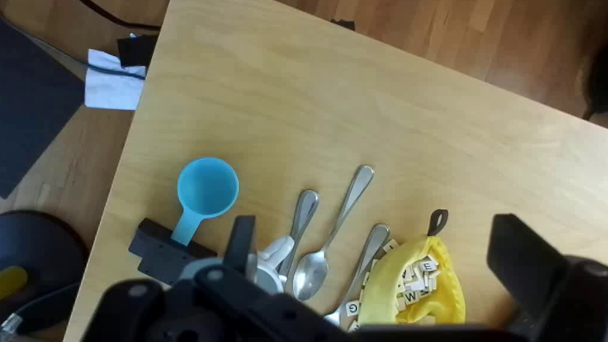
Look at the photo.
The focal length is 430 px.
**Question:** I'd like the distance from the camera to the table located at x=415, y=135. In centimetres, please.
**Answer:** Approximately 58.3 centimetres.

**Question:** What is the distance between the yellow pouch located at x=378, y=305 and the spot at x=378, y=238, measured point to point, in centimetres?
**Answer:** 8.6 centimetres or so.

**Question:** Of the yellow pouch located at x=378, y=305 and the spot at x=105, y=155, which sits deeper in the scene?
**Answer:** Probably the spot at x=105, y=155.

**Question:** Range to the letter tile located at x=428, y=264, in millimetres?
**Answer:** 571 millimetres from the camera.

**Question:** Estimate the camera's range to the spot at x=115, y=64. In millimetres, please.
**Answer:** Depth: 1212 millimetres.

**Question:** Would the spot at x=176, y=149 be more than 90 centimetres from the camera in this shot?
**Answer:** no

